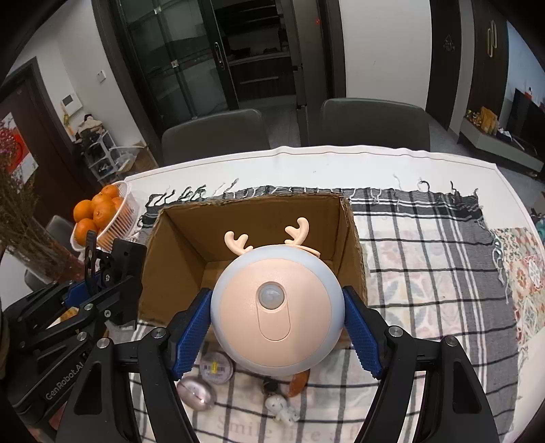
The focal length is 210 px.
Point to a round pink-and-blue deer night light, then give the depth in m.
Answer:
(276, 307), 0.089 m

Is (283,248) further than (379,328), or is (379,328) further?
(283,248)

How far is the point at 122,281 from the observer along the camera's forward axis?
0.368 feet

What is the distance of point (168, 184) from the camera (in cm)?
55.7

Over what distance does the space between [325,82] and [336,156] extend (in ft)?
3.661

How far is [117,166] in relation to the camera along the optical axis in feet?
4.408

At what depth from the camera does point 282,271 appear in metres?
0.095

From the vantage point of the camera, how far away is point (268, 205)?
23.5 centimetres

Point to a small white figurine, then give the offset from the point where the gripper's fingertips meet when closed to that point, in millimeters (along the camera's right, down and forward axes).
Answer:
(283, 409), offset (8, 185, 68)

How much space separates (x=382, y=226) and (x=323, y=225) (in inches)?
6.78

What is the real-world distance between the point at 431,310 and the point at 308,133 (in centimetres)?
163.1

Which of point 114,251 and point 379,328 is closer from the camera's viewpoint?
point 379,328

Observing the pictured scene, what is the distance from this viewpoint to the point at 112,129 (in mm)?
1226

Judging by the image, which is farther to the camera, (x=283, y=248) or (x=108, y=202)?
(x=108, y=202)

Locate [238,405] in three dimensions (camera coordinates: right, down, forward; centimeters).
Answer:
(-5.3, 24.2, 22.0)

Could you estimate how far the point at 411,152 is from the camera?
0.479 metres

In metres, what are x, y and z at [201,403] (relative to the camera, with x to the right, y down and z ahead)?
(-0.101, 0.231, 0.205)

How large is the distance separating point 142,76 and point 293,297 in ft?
6.002

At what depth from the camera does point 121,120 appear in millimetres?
1185
